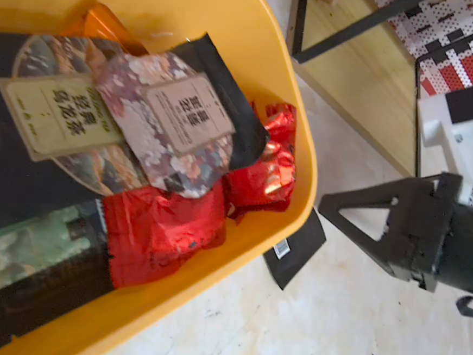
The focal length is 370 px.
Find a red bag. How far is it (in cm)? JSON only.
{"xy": [161, 225], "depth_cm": 18.7}
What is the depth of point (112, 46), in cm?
19.7
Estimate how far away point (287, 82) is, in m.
0.256
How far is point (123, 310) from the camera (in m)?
0.163
